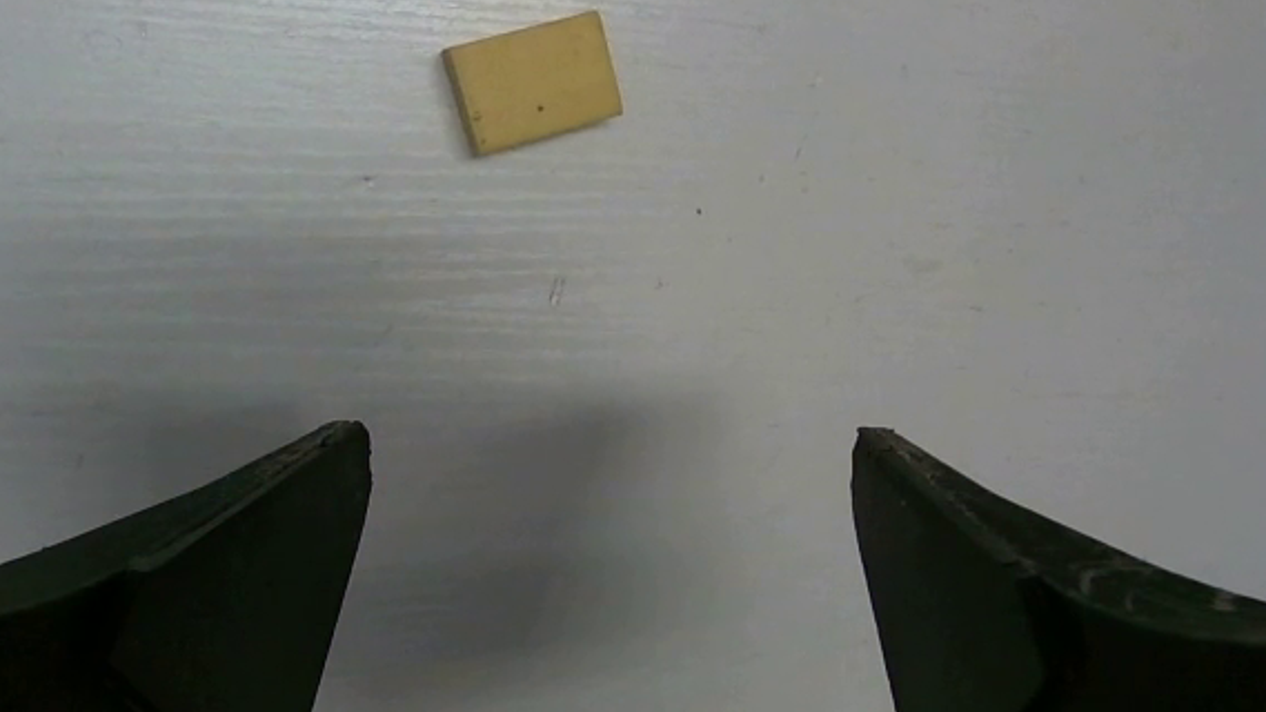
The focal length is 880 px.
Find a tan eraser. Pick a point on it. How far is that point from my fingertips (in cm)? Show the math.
Where the fingertips would meet: pixel (605, 445), depth ≈ 14.9 cm
Tan eraser: pixel (532, 83), depth ≈ 18.1 cm
Ahead = object depth - fingertip depth = 18.1 - 14.9 = 3.2 cm
Right of the fingertips ≈ -1.6 cm
Down from the fingertips ≈ -7.1 cm
Distance = √(ahead² + right² + down²) = √(3.2² + (-1.6)² + (-7.1)²) = 8.0 cm
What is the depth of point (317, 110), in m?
0.176
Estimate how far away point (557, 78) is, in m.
0.182
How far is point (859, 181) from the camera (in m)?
0.224
